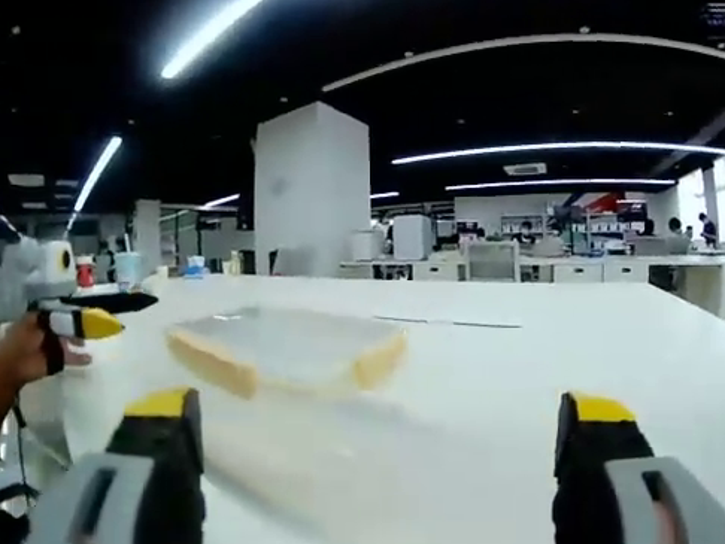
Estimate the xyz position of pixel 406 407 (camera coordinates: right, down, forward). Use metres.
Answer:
(0.039, 0.124, 0.265)

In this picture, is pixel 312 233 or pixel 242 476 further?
pixel 312 233

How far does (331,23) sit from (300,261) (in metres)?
2.03

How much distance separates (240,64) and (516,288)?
3.18 meters

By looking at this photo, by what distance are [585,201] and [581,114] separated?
2.14m

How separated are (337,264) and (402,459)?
10.783ft

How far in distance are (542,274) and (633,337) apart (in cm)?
244.6

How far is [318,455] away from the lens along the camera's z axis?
0.647 ft

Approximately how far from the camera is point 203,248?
5.21 m

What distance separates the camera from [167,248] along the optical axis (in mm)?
5341

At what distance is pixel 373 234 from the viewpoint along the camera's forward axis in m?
3.08

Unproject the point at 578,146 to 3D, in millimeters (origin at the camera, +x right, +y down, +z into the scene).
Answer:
(3474, -2005, 3911)

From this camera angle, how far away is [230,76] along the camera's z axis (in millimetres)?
2665

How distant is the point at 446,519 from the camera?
12.6 cm

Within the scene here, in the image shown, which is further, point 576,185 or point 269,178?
point 576,185

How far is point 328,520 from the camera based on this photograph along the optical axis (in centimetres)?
13.2

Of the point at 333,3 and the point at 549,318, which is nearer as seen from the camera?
the point at 549,318

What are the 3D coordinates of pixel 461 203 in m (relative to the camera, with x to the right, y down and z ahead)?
(1.799, -1.242, 5.421)

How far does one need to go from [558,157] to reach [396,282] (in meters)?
5.16

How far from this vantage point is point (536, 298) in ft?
2.37

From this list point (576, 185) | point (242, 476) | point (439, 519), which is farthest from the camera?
point (576, 185)

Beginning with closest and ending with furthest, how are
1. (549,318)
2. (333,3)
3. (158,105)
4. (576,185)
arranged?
(549,318), (333,3), (158,105), (576,185)

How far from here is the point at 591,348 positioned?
0.34m
